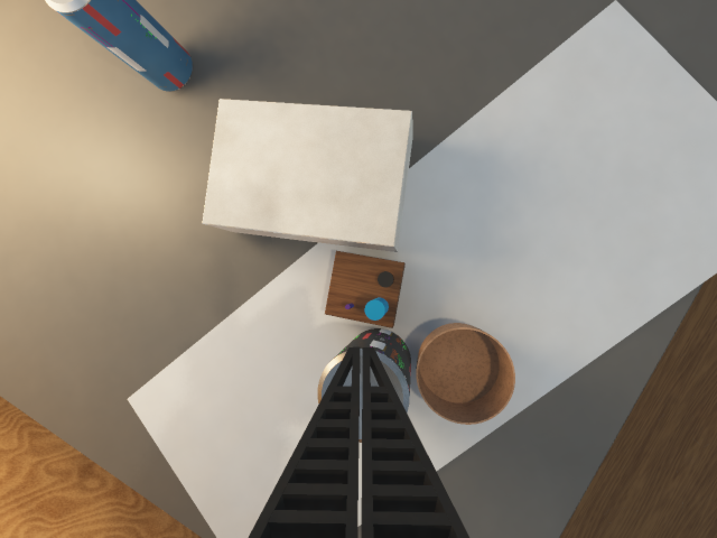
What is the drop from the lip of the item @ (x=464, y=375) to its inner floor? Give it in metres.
0.046 metres
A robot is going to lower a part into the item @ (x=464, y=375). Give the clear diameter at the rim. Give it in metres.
0.079 metres
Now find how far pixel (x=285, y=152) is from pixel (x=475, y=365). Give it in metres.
0.270 metres
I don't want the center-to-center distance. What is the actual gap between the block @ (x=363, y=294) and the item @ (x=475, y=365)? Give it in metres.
0.032 metres
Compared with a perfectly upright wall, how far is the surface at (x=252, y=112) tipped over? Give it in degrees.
90 deg
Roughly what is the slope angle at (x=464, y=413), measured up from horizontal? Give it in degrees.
88 deg
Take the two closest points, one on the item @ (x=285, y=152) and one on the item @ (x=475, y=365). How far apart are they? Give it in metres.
0.084 metres
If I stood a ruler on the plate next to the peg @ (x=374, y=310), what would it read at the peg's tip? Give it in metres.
0.042 metres
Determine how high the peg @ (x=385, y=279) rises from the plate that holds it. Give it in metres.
0.009 metres
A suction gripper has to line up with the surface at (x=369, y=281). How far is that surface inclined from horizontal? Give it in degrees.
0 deg
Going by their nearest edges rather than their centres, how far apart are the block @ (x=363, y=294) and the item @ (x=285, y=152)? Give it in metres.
0.008 metres
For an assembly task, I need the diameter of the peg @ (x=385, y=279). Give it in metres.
0.015 metres
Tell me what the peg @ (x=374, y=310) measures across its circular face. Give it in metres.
0.017 metres
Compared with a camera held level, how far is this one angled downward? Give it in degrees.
81 deg
